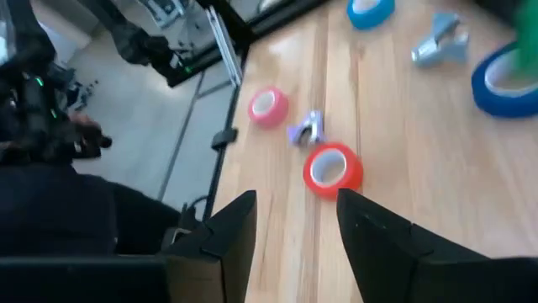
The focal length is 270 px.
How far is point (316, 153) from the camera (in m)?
0.309
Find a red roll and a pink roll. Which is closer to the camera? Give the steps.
Red roll: at (333, 154), depth ≈ 29.8 cm
Pink roll: at (267, 106), depth ≈ 41.5 cm
Compare the depths: 29.8 < 41.5
Answer: red roll
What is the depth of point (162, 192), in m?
2.102
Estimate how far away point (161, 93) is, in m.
3.106
